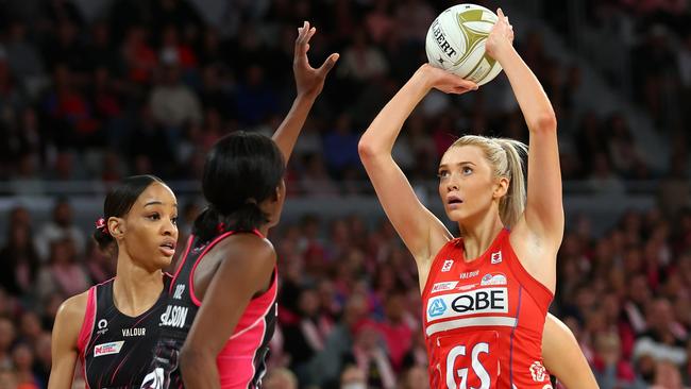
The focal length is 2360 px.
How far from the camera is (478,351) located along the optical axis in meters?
9.27

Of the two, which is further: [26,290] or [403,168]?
[403,168]

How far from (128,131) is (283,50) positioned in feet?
12.4

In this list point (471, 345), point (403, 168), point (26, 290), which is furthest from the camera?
point (403, 168)

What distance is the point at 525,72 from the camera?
948cm

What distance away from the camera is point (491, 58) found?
10.3 m

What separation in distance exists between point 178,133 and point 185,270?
65.6 ft

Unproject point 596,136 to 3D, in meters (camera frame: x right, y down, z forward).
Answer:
(3.36, -0.77, 31.56)

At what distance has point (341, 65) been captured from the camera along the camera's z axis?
103 ft

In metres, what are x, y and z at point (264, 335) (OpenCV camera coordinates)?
(-0.28, 0.48, 8.02)

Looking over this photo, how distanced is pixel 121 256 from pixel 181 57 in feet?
64.5

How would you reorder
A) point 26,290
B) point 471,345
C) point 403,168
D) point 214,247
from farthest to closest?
point 403,168, point 26,290, point 471,345, point 214,247

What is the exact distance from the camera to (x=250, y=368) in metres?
7.96

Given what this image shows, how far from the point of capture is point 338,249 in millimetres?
24844

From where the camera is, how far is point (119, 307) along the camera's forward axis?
394 inches

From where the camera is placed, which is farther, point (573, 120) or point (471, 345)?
point (573, 120)

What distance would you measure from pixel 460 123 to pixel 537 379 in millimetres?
20818

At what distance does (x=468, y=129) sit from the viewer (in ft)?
97.9

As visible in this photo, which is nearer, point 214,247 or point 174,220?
point 214,247

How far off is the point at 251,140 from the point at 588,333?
15.8m

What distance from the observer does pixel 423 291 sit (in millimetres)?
9859

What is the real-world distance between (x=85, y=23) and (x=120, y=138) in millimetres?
2905

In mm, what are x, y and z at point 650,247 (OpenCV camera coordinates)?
(3511, 607, 27219)
